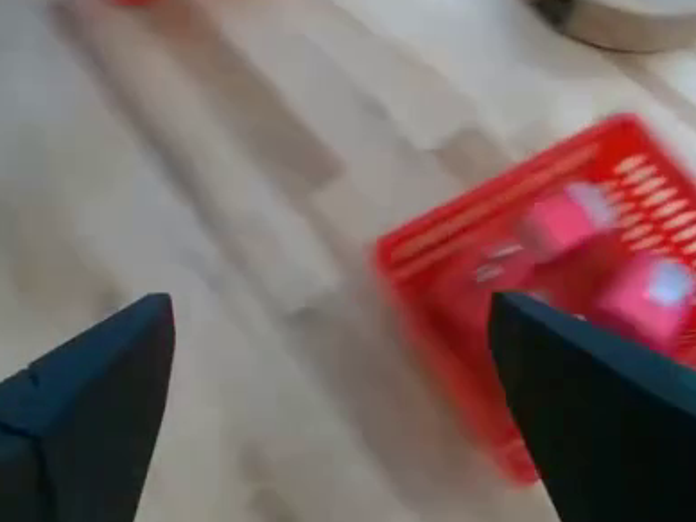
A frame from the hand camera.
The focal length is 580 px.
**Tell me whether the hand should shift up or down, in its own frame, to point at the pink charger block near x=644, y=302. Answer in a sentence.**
In the gripper's frame, pointing straight at the pink charger block near x=644, y=302 requires the gripper to move down.

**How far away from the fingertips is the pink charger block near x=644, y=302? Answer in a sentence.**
The pink charger block near x=644, y=302 is located 22.4 centimetres from the end effector's fingertips.

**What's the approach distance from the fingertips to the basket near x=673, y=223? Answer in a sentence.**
Ignoring sideways offset, the basket near x=673, y=223 is ahead of the fingertips along the gripper's pointing direction by 16.4 centimetres.

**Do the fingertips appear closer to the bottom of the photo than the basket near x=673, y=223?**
Yes.

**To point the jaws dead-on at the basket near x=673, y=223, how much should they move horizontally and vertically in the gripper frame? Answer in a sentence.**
The sideways and vertical offset from the gripper's axis to the basket near x=673, y=223 is 17.4 centimetres right and 4.6 centimetres down.

